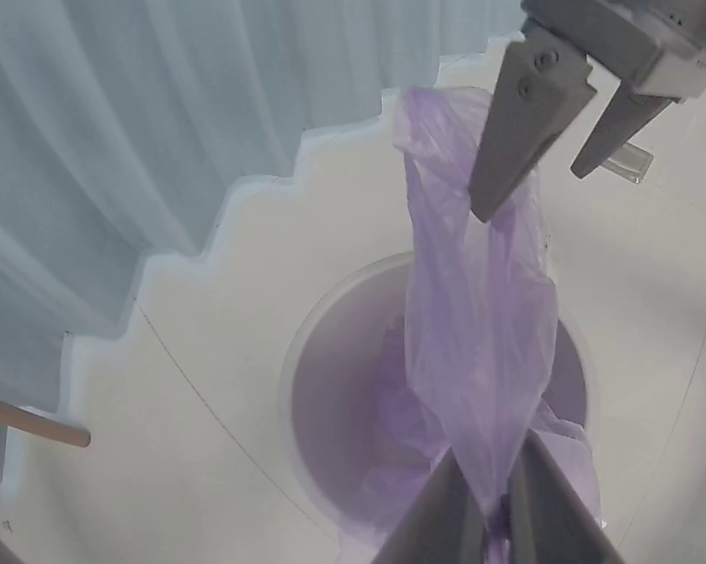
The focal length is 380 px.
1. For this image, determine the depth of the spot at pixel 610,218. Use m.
0.552 meters
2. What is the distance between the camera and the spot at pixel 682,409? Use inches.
14.7 inches
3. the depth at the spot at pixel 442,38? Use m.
0.809 meters
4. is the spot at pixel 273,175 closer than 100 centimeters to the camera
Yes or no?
Yes
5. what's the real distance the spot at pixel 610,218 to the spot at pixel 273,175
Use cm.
62.9 centimeters
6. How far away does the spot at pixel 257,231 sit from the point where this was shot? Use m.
0.704 meters
